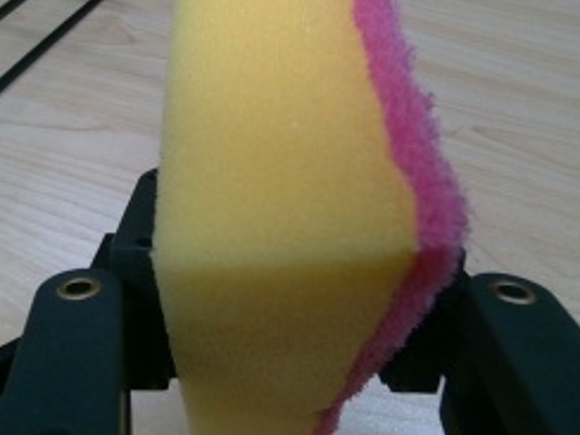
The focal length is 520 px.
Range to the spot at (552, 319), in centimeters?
roughly 7.4 centimeters

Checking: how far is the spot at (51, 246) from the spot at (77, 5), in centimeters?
roughly 16.1 centimeters

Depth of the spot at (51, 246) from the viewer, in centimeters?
roughly 18.6 centimeters

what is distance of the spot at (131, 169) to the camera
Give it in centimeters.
roughly 21.2 centimeters

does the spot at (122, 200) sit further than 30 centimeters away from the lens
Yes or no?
no

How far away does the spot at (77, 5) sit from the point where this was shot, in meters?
roughly 0.275 meters

